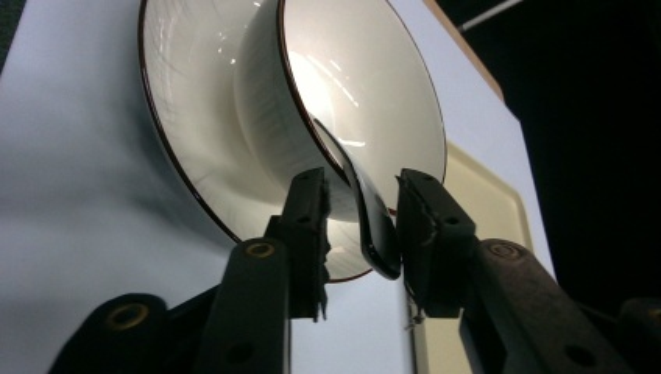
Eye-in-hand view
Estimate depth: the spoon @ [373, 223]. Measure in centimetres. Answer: 8.5 cm
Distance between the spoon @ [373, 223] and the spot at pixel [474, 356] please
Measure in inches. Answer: 1.4 in
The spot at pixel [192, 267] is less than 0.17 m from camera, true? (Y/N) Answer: Y
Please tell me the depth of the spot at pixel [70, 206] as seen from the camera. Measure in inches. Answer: 4.3 in
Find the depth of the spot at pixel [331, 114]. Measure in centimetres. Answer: 19.1 cm
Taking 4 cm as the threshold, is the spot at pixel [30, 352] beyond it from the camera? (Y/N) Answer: Y
